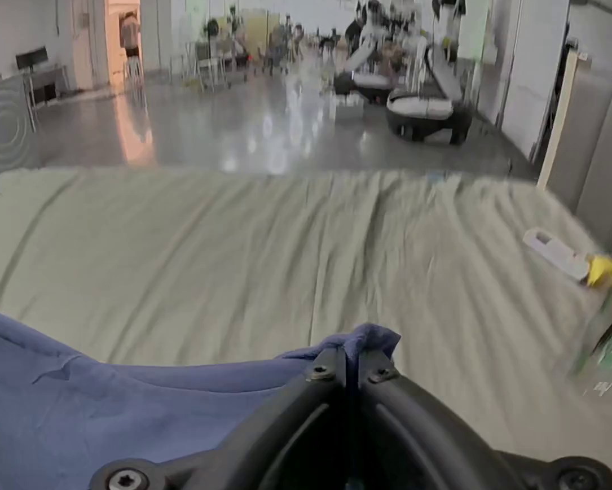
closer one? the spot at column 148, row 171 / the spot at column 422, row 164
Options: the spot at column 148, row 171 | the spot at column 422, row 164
the spot at column 148, row 171
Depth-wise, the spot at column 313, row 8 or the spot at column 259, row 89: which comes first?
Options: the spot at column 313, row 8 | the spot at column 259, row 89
the spot at column 259, row 89
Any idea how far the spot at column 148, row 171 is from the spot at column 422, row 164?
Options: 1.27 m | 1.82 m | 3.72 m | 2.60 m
1.82 m
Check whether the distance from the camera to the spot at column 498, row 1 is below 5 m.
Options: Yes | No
Yes
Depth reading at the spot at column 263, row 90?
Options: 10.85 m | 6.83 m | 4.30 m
4.30 m
